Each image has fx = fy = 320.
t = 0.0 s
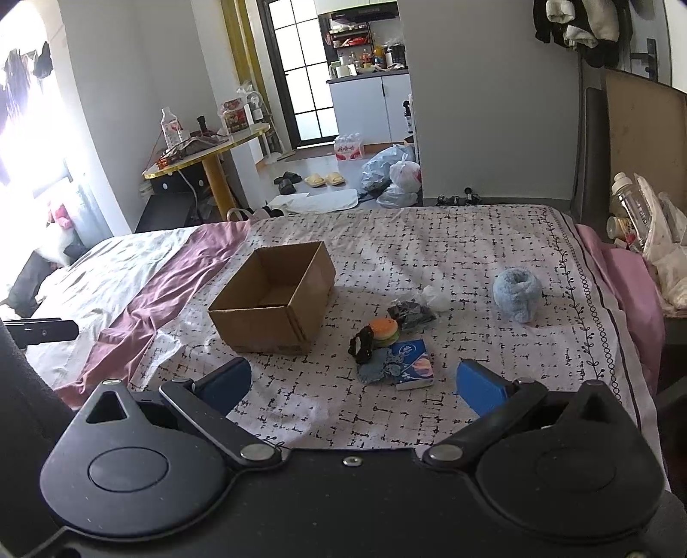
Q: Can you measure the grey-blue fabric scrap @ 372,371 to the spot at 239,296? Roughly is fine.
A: about 30 cm
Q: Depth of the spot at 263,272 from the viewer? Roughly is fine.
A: about 67 cm
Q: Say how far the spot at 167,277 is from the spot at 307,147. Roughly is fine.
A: about 302 cm
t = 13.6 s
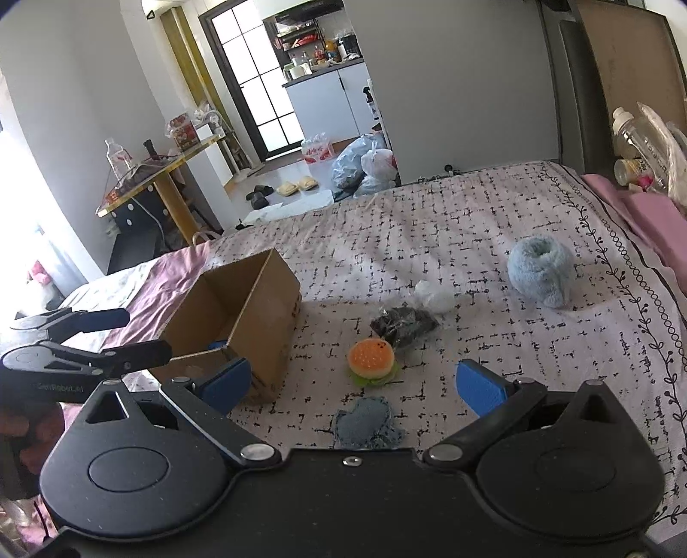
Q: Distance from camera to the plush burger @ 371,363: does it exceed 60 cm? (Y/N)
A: N
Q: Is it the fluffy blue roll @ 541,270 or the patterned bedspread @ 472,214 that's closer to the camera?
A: the fluffy blue roll
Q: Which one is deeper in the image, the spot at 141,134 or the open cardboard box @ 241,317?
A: the spot at 141,134
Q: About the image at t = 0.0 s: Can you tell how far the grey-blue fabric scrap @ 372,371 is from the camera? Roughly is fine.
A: about 45 cm
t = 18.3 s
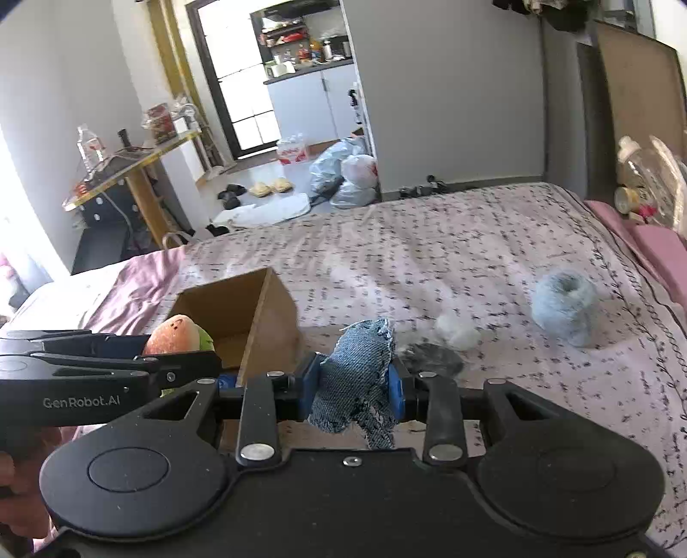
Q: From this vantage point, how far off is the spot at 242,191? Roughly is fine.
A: about 229 cm
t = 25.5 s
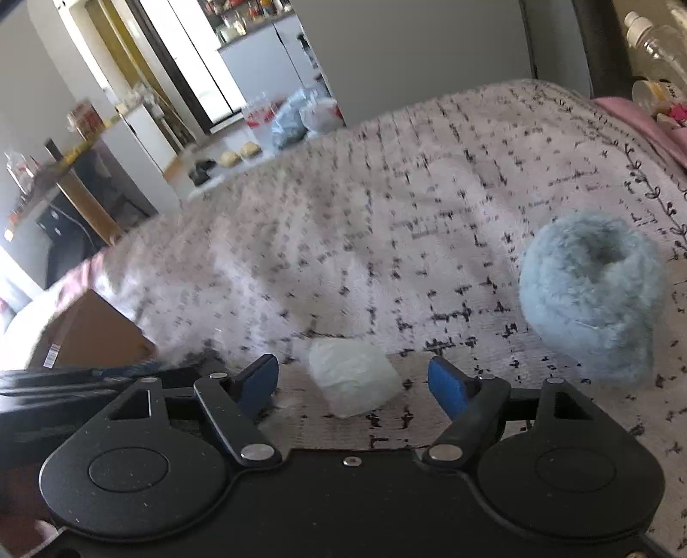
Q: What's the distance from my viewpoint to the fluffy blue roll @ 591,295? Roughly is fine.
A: about 11 cm
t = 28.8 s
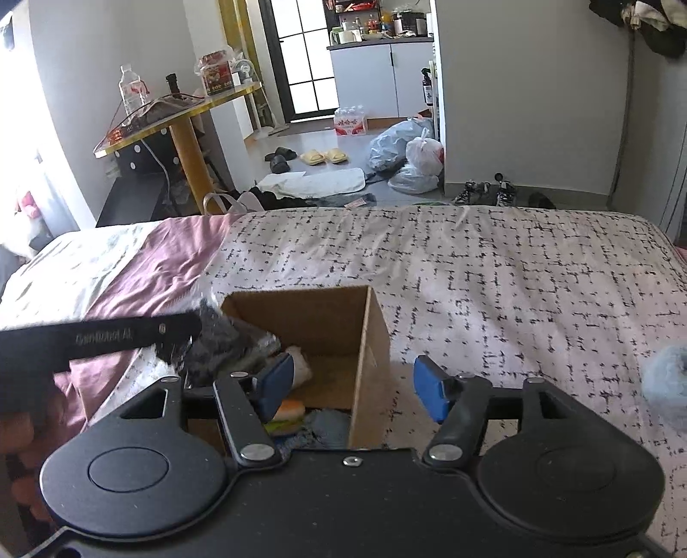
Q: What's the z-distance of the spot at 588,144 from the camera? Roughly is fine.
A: about 112 cm
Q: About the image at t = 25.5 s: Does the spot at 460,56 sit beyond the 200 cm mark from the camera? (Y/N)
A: N
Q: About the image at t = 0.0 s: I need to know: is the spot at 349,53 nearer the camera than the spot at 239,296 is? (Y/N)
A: N
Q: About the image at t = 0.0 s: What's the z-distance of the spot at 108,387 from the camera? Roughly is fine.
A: about 7 cm
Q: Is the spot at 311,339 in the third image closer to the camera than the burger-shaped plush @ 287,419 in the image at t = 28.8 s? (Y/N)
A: N
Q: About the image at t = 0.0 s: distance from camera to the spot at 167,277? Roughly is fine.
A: about 86 cm
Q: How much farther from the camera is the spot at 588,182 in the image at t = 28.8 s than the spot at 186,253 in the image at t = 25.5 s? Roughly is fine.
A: 86 cm
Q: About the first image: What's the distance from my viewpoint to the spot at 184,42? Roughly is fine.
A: about 135 cm
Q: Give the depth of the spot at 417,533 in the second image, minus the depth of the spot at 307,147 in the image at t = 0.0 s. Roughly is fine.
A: -341 cm
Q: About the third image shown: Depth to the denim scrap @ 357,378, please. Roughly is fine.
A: about 13 cm
